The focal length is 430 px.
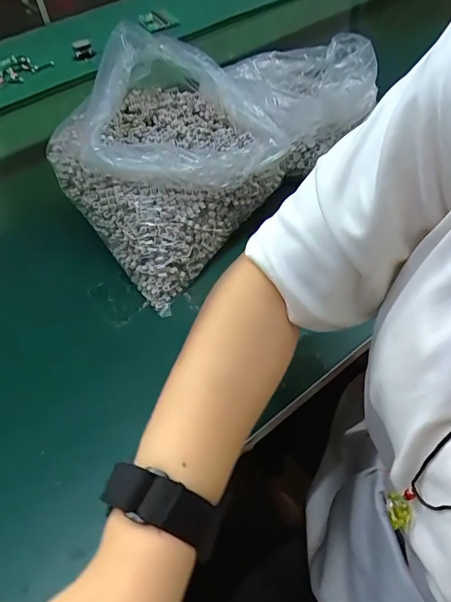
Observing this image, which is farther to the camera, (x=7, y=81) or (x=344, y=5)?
(x=344, y=5)

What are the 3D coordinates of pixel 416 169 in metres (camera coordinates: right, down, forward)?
(0.093, -0.064, 0.208)

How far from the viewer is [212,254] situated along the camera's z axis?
0.51 meters

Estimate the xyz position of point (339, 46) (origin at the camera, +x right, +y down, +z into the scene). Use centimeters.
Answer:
(17.5, -39.0, 65.6)

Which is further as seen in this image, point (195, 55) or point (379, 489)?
point (195, 55)

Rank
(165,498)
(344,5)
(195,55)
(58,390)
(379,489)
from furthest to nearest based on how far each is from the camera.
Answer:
(344,5), (195,55), (58,390), (379,489), (165,498)

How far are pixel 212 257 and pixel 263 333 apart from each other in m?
0.26

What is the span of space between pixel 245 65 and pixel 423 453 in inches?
22.28

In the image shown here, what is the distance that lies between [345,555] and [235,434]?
9.85 inches

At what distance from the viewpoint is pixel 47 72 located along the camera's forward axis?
94.6 cm

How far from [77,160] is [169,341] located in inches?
9.09

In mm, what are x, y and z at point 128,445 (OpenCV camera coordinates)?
(-93, 139, 410)

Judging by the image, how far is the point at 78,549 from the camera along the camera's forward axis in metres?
0.33

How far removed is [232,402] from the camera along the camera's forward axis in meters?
0.25

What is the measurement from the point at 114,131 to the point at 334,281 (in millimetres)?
403

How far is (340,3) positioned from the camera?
123.3 centimetres

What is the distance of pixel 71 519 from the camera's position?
359mm

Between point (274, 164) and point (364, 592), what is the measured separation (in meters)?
0.45

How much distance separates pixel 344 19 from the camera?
1.27 m

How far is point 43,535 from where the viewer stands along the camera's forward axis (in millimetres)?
347

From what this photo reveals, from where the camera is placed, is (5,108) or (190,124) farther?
(5,108)

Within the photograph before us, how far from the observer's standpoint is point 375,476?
40.1cm

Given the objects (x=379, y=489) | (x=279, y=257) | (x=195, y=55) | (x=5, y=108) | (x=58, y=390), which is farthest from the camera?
(x=5, y=108)
